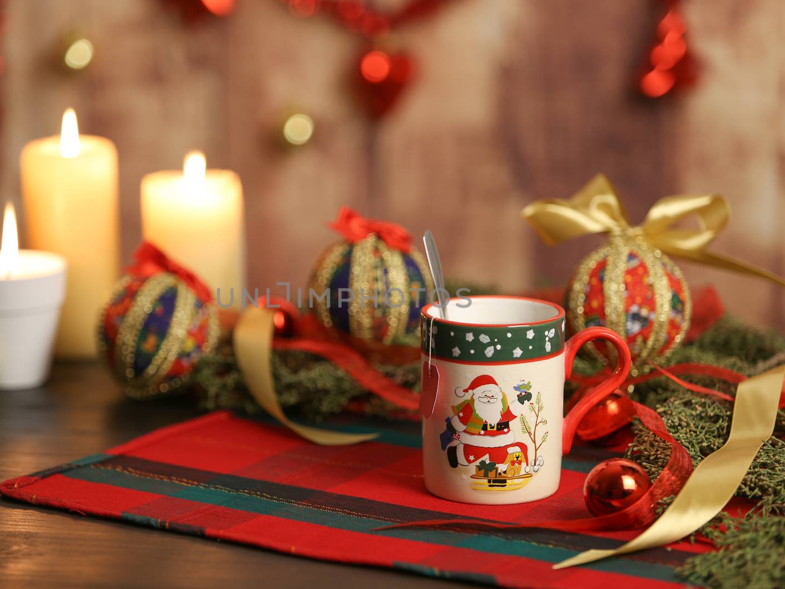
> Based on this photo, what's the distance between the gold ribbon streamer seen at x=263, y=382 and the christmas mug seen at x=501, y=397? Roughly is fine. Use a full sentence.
The segment joining the gold ribbon streamer seen at x=263, y=382 and the christmas mug seen at x=501, y=397 has a length of 188 mm.
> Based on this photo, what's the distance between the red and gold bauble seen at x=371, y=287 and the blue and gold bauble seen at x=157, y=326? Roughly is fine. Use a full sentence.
The segment joining the red and gold bauble seen at x=371, y=287 and the blue and gold bauble seen at x=157, y=326 has a length of 131 mm.
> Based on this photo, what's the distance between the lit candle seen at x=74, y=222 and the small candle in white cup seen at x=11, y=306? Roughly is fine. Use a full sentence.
The segment joining the lit candle seen at x=74, y=222 and the small candle in white cup seen at x=11, y=306 has a length of 98 mm.
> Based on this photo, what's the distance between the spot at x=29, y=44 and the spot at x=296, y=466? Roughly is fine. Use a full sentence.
The segment joining the spot at x=29, y=44 and the spot at x=296, y=466 has a length of 525 mm.
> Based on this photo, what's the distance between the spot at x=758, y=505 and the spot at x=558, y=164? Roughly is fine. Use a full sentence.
The segment joining the spot at x=758, y=505 and the spot at x=558, y=164 has a length of 510 mm.
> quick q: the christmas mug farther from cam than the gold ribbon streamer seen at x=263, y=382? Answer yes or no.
no
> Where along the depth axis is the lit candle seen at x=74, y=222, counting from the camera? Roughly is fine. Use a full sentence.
From the lens, the lit candle seen at x=74, y=222 is about 1062 mm away.
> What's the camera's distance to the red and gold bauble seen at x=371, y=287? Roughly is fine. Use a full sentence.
From the lens, the red and gold bauble seen at x=371, y=287 is about 956 mm away.
